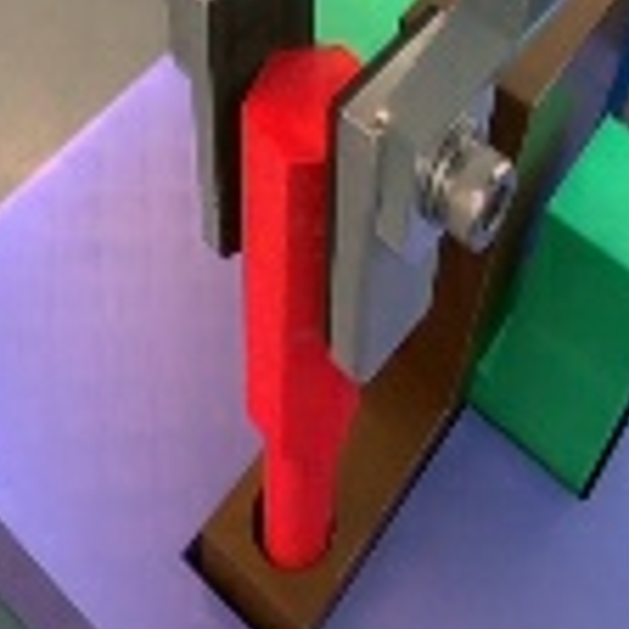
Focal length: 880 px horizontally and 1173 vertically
The range from the camera to the surface at 58,513 is 20.5 cm.
The range from the camera to the surface at 272,249 is 14.6 cm.
The range from the camera to the surface at 519,446 is 22.9 cm.
The range from the camera to the surface at 143,429 is 22.0 cm.
The range from the camera to the surface at 452,182 is 11.7 cm.
